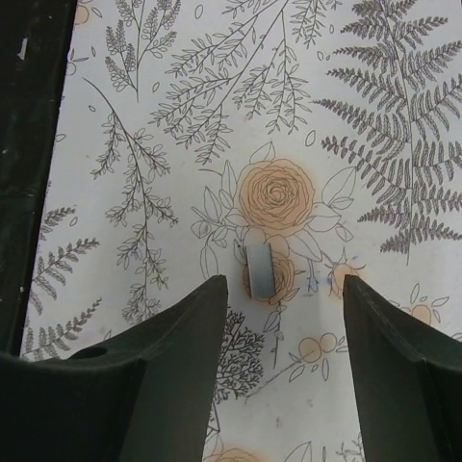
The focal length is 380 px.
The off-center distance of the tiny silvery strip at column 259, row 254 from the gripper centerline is 1.3cm to the left.
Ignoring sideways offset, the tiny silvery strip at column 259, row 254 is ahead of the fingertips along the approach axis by 3.4cm.
